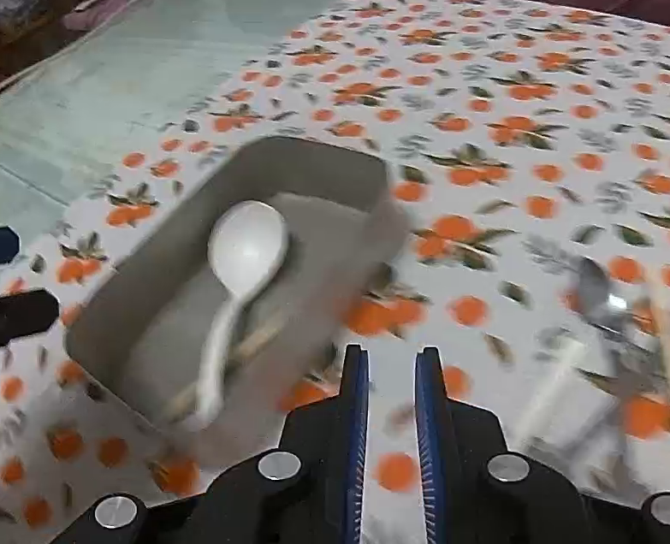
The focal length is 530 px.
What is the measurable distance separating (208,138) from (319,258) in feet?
0.705

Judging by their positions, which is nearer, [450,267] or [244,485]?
[244,485]

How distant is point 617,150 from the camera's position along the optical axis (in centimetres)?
37.0

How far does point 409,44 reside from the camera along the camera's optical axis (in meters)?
0.553

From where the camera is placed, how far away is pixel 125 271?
0.309 metres

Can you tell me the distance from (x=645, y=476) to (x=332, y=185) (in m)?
0.275

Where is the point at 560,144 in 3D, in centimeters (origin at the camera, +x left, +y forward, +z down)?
(-18.1, 38.8, -10.2)

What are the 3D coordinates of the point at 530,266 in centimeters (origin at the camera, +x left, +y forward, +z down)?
(-12.2, 31.4, -0.3)

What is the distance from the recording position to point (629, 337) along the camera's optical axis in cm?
26.5

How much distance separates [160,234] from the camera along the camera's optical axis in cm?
32.6

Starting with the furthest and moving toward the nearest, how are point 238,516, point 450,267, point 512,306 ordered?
point 450,267 > point 512,306 > point 238,516

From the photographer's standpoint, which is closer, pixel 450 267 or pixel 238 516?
pixel 238 516

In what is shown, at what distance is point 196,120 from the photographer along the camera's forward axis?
51.8cm

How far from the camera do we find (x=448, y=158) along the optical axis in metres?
0.400

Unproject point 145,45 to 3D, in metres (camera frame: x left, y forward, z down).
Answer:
(0.307, 0.737, -0.347)

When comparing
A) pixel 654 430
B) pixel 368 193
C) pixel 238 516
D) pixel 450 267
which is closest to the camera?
pixel 238 516

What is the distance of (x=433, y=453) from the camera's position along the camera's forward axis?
0.287 feet

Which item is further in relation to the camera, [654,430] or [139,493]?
[139,493]

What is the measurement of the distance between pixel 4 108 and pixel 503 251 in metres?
0.803

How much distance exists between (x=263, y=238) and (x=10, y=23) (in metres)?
1.823

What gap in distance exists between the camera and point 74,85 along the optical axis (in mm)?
696

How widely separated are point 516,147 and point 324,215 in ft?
0.537

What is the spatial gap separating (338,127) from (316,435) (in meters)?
0.397
